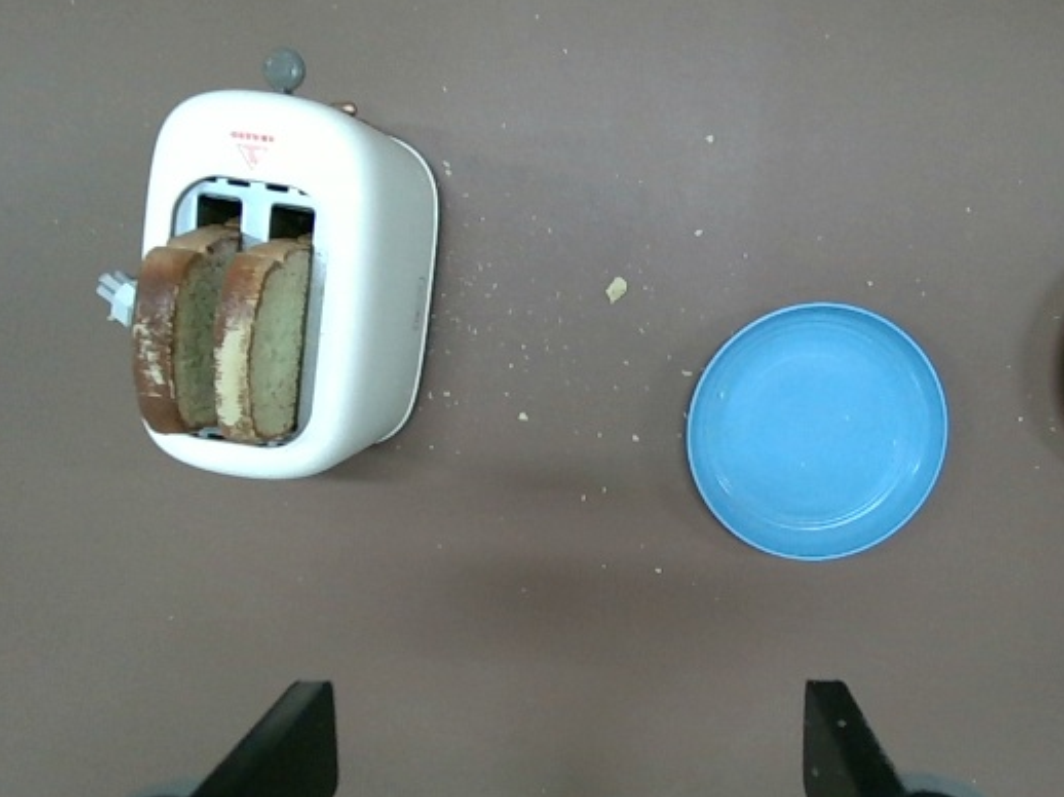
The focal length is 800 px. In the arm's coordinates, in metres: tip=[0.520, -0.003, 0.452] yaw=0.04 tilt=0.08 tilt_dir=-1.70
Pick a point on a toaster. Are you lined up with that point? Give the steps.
Toaster: pixel (276, 161)
Spot straight below the gripper: (618, 378)
Offset right in the image ≈ -0.183 m
Offset up in the image ≈ 0.149 m
Image right, in the arm's axes = (cos(yaw), sin(yaw)) = (cos(0.04), sin(0.04)) = (0.999, 0.040)
Image up, in the arm's axes = (-sin(yaw), cos(yaw)) = (-0.040, 0.999)
Move = offset right × image right + offset up × image up = -0.183 × (0.999, 0.040) + 0.149 × (-0.040, 0.999) = (-0.189, 0.142) m
New position = tip + move = (0.520, -0.003) + (-0.189, 0.142) = (0.331, 0.139) m
Distance to move = √((-0.189)² + 0.142²) = 0.236 m
Lined up (within 0.02 m)? 0.236 ≥ 0.02, so no
